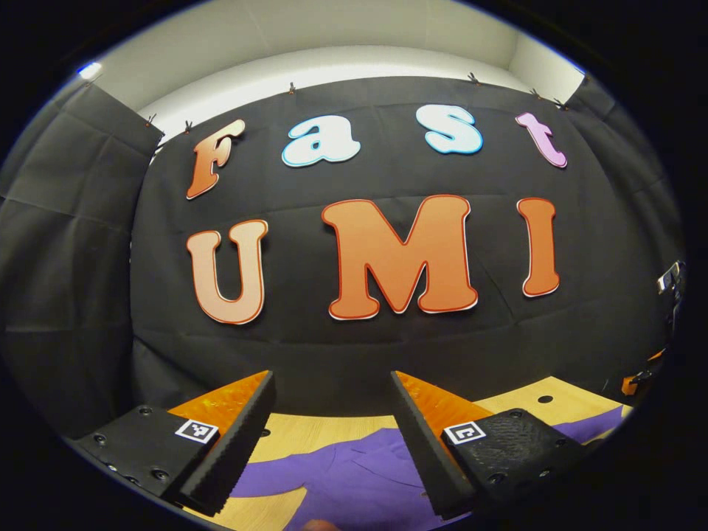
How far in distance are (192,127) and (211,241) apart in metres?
0.73

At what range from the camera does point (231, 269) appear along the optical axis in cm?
62.6

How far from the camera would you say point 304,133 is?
64.9cm

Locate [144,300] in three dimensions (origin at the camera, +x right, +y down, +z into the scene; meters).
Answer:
(-0.766, 0.145, 0.607)

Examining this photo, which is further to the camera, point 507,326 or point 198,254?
point 198,254

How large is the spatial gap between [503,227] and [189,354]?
1058 mm

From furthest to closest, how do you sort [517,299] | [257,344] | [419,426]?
1. [257,344]
2. [517,299]
3. [419,426]

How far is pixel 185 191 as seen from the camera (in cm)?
69.1

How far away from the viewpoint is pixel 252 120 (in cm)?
68.2

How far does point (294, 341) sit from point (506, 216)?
682 millimetres

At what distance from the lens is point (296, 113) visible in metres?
0.67

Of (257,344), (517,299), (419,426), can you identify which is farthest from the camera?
(257,344)

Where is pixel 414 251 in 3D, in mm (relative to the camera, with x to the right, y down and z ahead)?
(142, -37, 542)

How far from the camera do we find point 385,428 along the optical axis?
1.723ft

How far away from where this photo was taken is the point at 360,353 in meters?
0.57

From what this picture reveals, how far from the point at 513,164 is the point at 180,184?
3.843ft

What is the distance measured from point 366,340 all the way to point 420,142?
24.86 inches

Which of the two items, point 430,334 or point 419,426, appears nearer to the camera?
point 419,426

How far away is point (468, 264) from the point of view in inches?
20.58

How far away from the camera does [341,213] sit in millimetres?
577

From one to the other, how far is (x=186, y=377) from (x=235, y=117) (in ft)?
3.91

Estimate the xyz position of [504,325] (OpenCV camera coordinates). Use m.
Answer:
(0.405, 0.175, 0.515)
